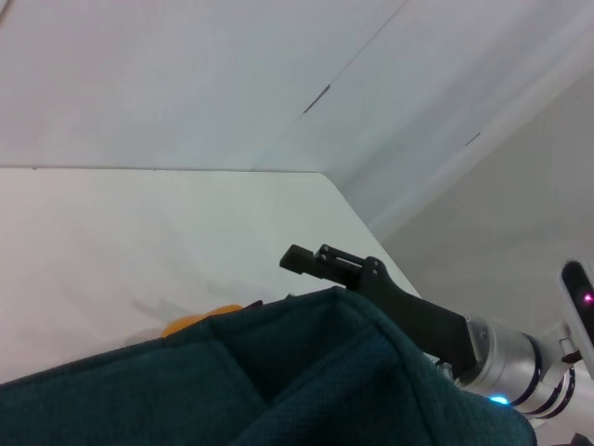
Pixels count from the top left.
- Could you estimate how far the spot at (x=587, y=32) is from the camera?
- That's 1.127 m.
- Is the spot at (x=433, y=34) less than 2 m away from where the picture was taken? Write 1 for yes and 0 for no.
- 1
